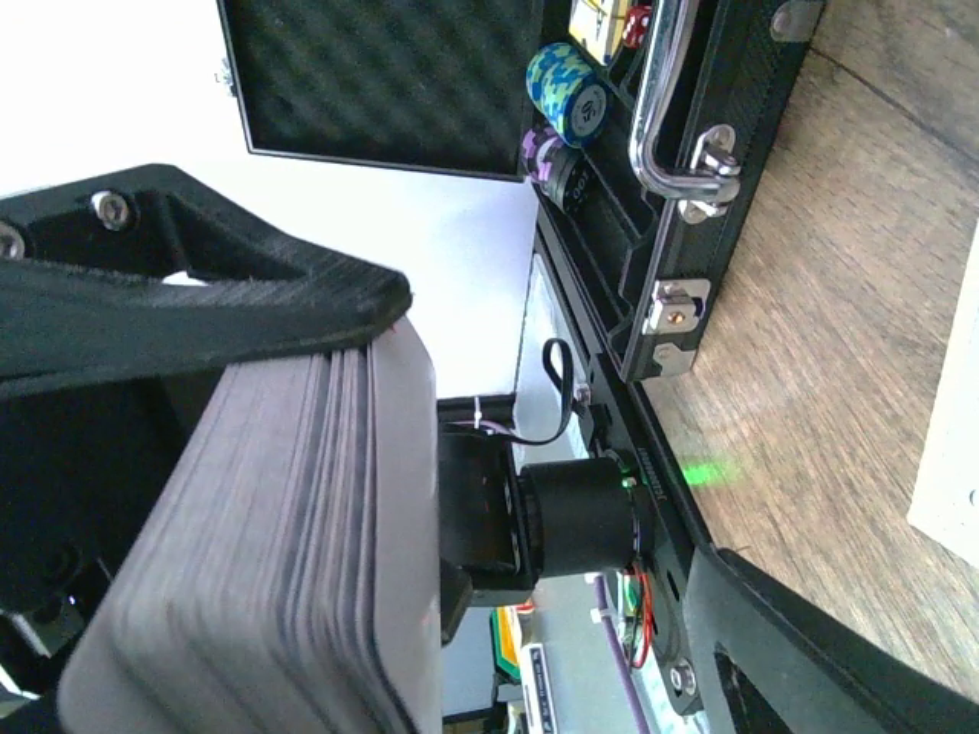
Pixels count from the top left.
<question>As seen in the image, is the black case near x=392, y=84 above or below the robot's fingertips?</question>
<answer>Above.</answer>
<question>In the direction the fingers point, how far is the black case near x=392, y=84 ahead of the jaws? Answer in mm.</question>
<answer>Around 373 mm.</answer>
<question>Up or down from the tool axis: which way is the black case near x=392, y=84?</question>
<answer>Up.</answer>
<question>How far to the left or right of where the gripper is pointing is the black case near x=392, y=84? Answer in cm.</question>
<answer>Left by 7 cm.</answer>
